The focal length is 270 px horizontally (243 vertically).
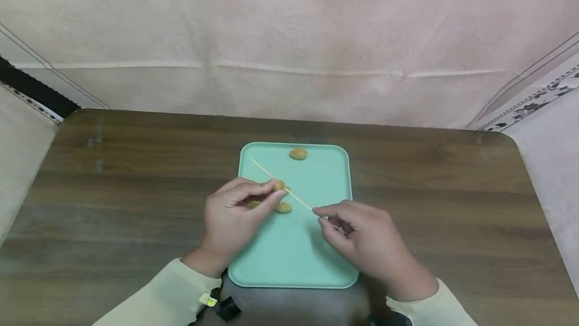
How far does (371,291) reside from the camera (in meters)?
0.442

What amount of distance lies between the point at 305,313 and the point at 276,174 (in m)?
0.280

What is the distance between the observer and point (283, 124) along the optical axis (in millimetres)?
633

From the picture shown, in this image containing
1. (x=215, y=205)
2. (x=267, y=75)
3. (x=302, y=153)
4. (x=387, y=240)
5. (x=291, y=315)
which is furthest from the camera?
(x=302, y=153)

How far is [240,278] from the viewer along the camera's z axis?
0.439 metres

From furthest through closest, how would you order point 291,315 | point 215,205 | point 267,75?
point 267,75 → point 291,315 → point 215,205

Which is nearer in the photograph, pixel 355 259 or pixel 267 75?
pixel 355 259

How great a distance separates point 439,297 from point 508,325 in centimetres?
23.0

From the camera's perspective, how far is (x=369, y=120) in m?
0.625

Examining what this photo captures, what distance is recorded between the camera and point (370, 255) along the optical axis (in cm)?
34.0

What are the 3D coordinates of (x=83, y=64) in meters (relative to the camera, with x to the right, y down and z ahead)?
(-0.334, -0.176, 0.456)

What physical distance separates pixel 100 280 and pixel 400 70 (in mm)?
625

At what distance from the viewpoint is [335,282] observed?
1.464 ft

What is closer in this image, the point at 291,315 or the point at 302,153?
the point at 291,315

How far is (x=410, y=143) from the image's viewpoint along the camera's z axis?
2.033ft

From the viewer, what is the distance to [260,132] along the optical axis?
24.18 inches

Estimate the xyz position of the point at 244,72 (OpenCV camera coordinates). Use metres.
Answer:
(-0.079, -0.174, 0.492)

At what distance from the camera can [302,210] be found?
1.671 feet

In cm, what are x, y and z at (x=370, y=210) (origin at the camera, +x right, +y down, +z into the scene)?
(10.7, 7.0, 35.7)

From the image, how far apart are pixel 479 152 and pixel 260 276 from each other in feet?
1.824

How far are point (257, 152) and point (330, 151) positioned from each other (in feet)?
0.497

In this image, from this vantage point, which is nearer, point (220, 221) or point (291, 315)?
point (220, 221)

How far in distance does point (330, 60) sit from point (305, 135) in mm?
200
